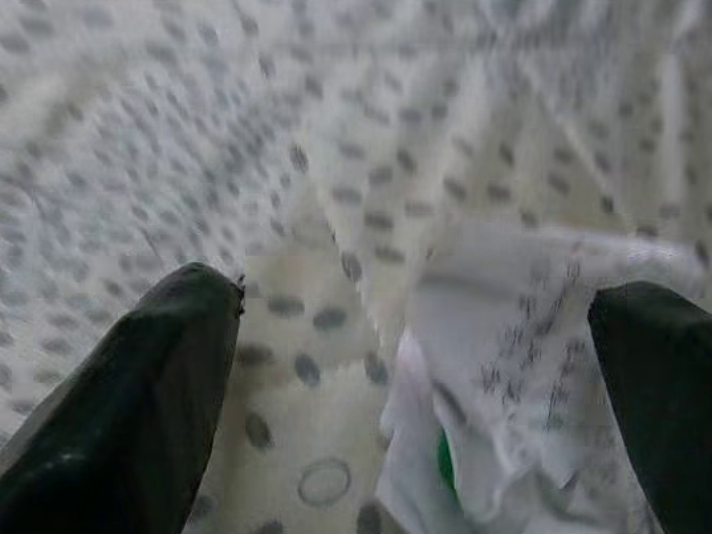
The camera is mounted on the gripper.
Measured from the camera, the crumpled white paper slip located at 532,398 is 10 centimetres away.
The depth at the spot at 423,139 is 17 centimetres.
The camera sees the spot at 280,199 at a depth of 14 centimetres.
Depth comparison of the spot at 85,369 and the spot at 94,1: the farther is the spot at 94,1.
The spot at 125,159 has a depth from the camera of 14 centimetres.
The distance separating the crumpled white paper slip located at 532,398 and the spot at 94,1 is roughly 17 centimetres.
In this image, the depth of the spot at 240,363 is roughly 12 centimetres.
The real-world distance between the spot at 639,343 and the spot at 125,159 is approximately 12 centimetres.
